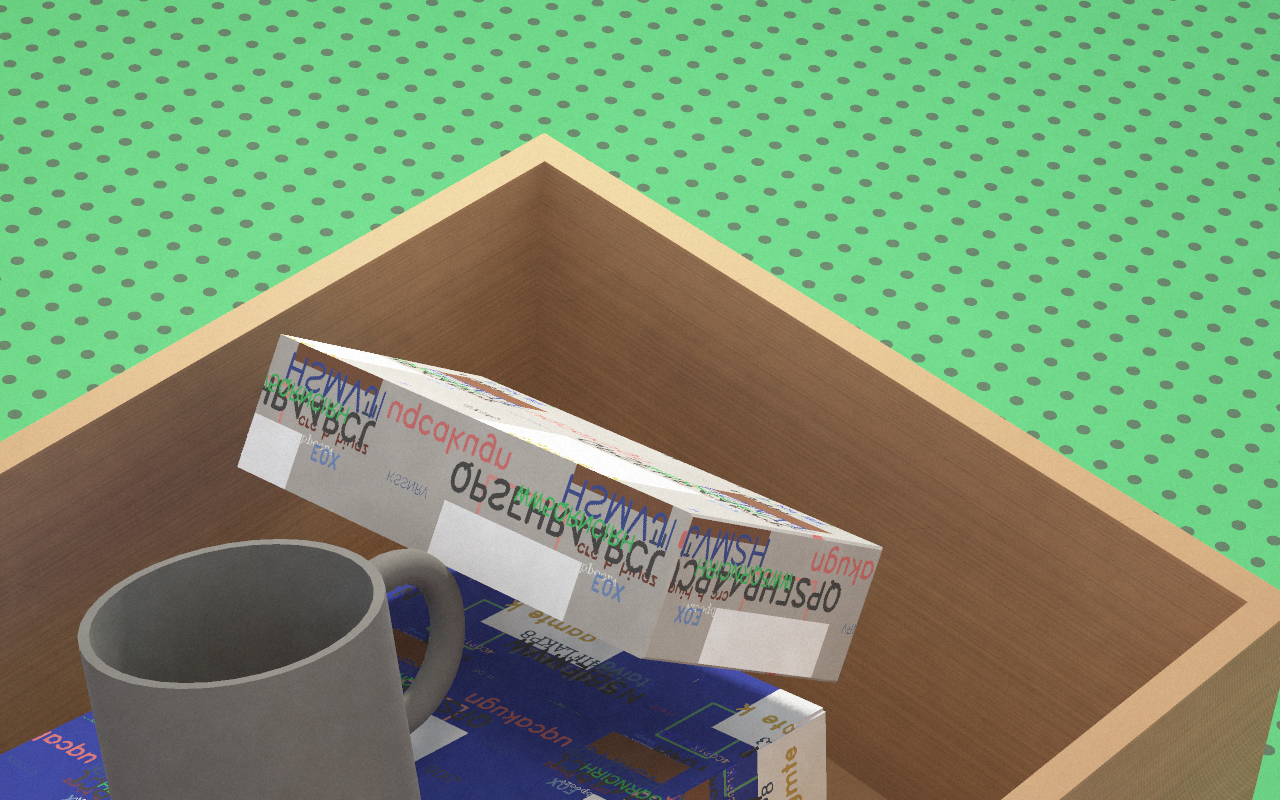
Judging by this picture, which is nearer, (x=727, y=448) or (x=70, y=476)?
(x=70, y=476)

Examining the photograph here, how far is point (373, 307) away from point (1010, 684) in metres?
0.23

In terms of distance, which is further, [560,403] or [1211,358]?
[1211,358]

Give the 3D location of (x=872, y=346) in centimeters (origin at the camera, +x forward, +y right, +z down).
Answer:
(111.6, 7.1, -1.6)

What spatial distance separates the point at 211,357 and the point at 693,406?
0.17m

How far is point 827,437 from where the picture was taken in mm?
1139

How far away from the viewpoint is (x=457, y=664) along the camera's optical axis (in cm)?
102.5

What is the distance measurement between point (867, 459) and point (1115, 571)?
95mm

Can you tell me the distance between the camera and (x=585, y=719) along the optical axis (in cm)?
106.5

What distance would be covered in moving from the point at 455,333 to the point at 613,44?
36.4 centimetres

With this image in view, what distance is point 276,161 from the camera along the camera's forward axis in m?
1.45

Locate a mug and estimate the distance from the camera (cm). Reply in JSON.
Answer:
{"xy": [279, 715], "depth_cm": 93.4}

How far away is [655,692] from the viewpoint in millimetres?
1078

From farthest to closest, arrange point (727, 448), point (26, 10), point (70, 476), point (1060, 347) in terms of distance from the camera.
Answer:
1. point (26, 10)
2. point (1060, 347)
3. point (727, 448)
4. point (70, 476)

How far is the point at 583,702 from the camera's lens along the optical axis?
3.524 ft

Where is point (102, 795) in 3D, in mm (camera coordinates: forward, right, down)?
(1035, -151, 111)

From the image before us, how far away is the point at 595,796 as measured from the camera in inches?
40.42

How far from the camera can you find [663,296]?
116.5cm
